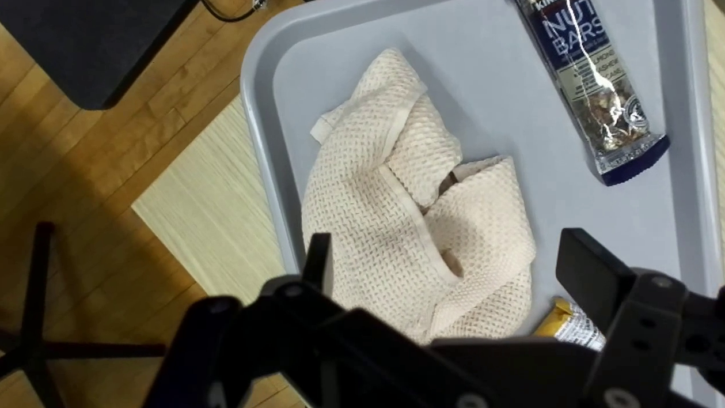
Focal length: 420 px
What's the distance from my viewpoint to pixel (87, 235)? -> 129.8 cm
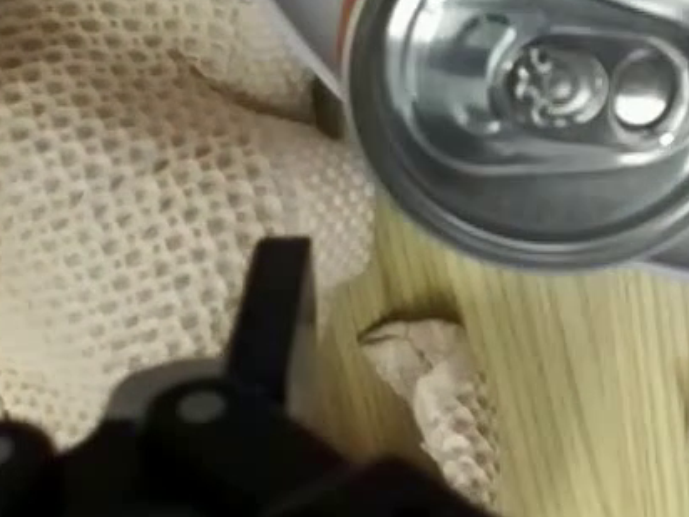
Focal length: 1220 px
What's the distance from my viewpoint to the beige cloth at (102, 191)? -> 23.7 cm
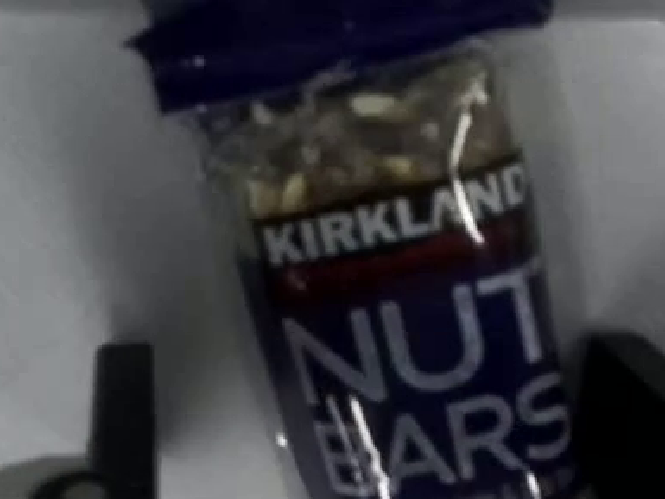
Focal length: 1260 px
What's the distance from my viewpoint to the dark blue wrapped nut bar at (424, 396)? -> 15.0 cm
